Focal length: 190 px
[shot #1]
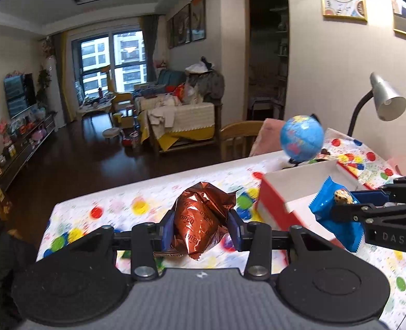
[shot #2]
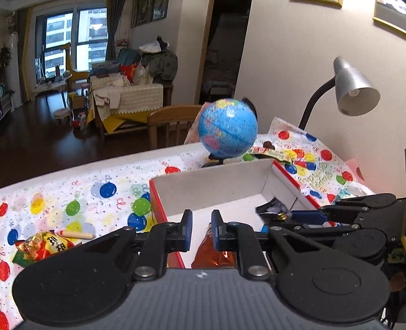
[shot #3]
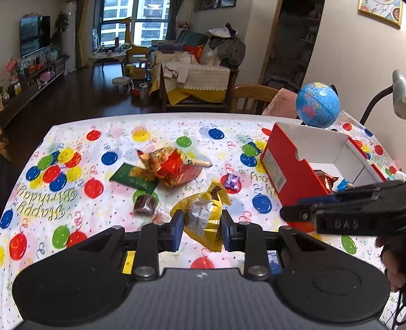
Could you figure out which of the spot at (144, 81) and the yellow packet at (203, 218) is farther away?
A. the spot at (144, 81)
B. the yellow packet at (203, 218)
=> A. the spot at (144, 81)
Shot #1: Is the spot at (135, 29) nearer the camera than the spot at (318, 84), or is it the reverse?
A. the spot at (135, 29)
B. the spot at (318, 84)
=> B. the spot at (318, 84)
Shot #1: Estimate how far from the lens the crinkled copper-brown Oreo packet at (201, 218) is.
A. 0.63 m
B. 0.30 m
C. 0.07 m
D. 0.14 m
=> D. 0.14 m
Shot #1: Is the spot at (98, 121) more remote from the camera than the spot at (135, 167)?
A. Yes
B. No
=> A. Yes
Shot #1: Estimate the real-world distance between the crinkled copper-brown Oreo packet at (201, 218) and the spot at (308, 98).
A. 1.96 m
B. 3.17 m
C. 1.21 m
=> C. 1.21 m
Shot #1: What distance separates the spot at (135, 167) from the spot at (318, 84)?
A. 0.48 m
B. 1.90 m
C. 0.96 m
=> B. 1.90 m
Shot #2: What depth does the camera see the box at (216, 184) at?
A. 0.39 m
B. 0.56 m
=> A. 0.39 m
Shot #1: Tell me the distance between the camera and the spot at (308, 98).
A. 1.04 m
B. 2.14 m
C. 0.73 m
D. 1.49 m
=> A. 1.04 m
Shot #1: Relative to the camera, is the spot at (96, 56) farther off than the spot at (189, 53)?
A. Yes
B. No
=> A. Yes
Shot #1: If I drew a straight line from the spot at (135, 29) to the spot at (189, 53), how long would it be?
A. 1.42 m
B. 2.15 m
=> B. 2.15 m
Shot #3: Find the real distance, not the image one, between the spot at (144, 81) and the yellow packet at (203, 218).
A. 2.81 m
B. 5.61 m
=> A. 2.81 m
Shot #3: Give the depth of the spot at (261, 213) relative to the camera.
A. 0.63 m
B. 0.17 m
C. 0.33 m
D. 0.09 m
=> C. 0.33 m
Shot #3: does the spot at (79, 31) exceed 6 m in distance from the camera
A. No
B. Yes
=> A. No
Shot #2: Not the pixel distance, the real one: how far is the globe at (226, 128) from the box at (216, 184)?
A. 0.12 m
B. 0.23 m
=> A. 0.12 m
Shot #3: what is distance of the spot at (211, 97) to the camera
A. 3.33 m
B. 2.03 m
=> B. 2.03 m
